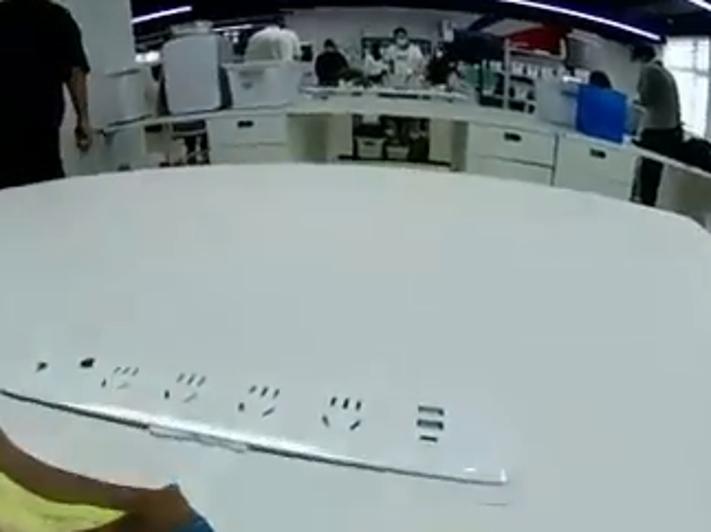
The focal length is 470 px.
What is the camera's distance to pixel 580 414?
8.89 inches

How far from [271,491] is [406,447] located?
6.6 centimetres

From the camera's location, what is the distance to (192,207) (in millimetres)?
556

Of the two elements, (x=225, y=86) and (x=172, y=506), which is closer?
(x=172, y=506)

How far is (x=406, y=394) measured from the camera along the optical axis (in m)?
0.237

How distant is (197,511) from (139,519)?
25 millimetres

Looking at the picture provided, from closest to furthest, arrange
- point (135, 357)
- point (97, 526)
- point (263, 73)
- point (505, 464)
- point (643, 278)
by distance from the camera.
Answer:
point (97, 526) → point (505, 464) → point (135, 357) → point (643, 278) → point (263, 73)

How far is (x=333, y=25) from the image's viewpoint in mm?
5305

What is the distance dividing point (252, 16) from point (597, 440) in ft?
19.667

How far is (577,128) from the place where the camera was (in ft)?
6.962

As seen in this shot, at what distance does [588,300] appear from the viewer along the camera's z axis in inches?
13.97

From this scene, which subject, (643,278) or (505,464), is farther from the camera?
(643,278)

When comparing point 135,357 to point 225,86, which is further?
point 225,86

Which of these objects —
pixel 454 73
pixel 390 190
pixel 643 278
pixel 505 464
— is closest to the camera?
pixel 505 464

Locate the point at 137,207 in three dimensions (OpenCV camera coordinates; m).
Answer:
(-0.288, -0.089, 0.576)

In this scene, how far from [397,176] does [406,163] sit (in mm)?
3810

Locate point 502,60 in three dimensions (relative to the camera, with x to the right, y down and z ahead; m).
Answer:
(1.784, -2.452, 4.899)

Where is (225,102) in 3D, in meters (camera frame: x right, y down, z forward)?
(-0.577, -0.804, 2.062)

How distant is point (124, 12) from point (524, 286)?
10.621 feet

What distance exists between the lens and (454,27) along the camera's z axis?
517.4 cm

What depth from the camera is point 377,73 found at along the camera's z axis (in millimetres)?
5185

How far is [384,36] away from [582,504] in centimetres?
595.4

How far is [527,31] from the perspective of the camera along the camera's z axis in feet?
16.292
